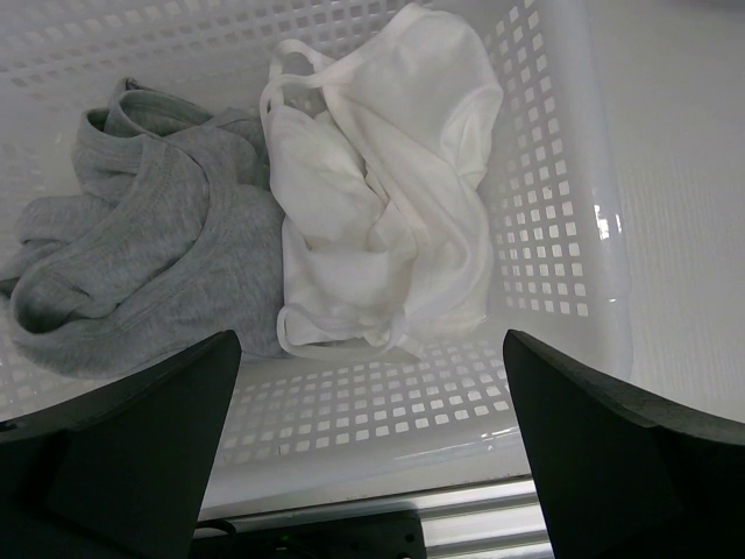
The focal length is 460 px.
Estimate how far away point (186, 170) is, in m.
0.225
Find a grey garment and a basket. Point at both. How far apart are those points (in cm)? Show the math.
Grey garment: pixel (140, 256), depth ≈ 22.7 cm
Basket: pixel (547, 210), depth ≈ 24.2 cm
Difference in the image plane ≈ 21.1 cm
Depth difference = 24.2 - 22.7 = 1.5 cm
Distance = √(difference in the image plane² + depth difference²) = √(21.1² + 1.5²) = 21.2 cm
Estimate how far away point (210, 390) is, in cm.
12.5
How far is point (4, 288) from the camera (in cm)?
23.1
